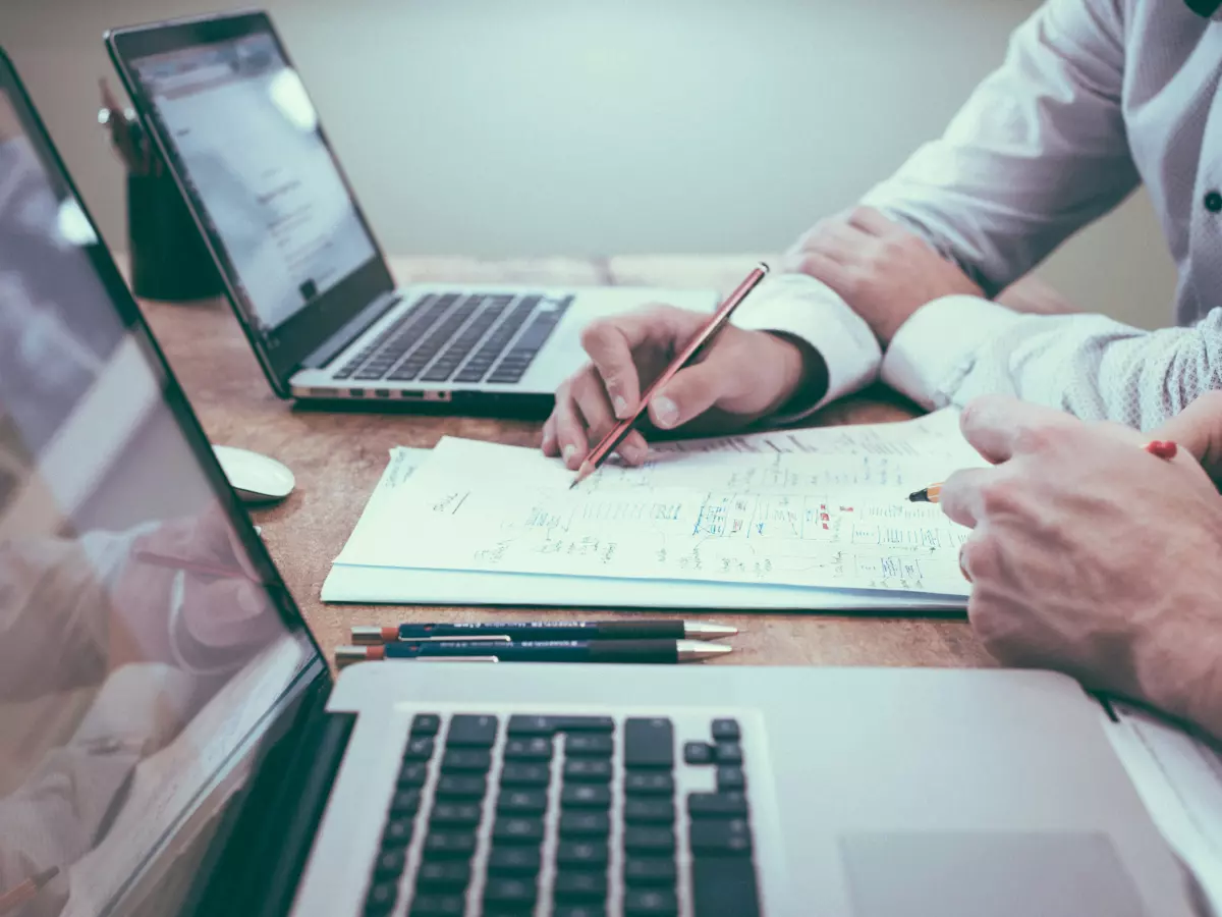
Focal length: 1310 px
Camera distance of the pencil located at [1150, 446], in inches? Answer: Close to 18.5 inches.
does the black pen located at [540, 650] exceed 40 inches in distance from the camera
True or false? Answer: False
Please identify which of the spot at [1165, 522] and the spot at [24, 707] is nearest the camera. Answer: The closer one is the spot at [24, 707].
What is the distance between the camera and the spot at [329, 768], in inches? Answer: 15.7 inches, roughly.
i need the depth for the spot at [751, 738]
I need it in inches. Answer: Approximately 15.9 inches.
